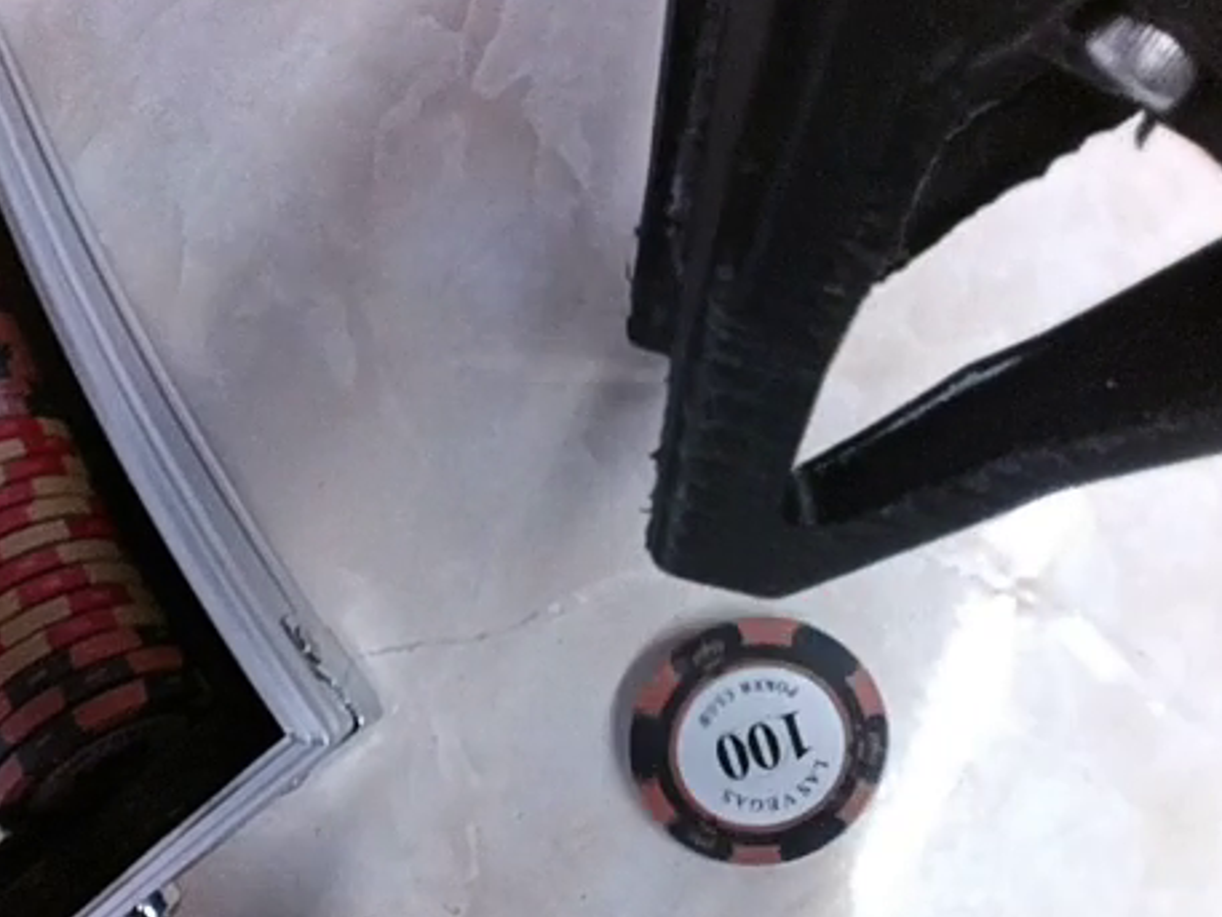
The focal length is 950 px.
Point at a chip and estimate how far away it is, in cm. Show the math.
Location: (758, 725)
Opposite edges: (629, 740), (886, 740)
Apparent size = 886 − 629 = 257 px
Physical size ≈ 4.1 cm
Distance from the camera = focal length × physical size ÷ apparent size = 950 × 4.1 ÷ 257 = 15.2 cm
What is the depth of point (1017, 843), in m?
0.152
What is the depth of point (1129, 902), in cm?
15.4
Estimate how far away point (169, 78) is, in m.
0.140
